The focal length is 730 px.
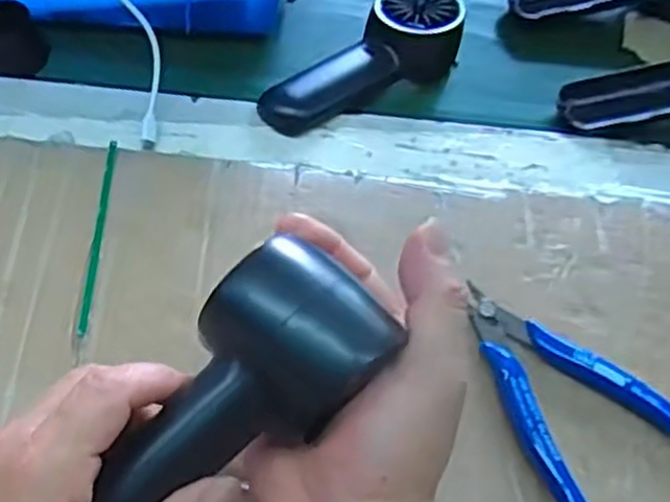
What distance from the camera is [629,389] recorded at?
39.4cm

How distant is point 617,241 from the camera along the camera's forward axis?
45.7cm

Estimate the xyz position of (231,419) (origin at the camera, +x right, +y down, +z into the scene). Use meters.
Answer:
(-0.040, 0.064, 0.273)

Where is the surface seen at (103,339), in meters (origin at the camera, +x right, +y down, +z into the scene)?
(-0.121, 0.047, 0.365)

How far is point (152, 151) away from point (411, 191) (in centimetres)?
15.5

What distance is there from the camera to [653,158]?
500 millimetres

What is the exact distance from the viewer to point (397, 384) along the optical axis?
0.28 meters

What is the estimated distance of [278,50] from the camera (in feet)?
1.73

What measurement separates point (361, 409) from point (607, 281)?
8.43 inches

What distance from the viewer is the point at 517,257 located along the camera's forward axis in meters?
0.44

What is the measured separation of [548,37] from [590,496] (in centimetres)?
32.6

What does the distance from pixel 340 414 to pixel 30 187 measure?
0.798 ft

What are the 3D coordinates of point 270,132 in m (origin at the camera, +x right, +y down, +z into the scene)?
(-0.043, -0.073, 0.463)

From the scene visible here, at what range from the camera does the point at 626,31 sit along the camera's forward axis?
0.58 m

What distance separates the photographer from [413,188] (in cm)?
45.5

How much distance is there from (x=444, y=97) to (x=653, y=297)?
18.3 cm

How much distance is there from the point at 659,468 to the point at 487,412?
0.08m

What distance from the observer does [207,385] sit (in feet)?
0.90
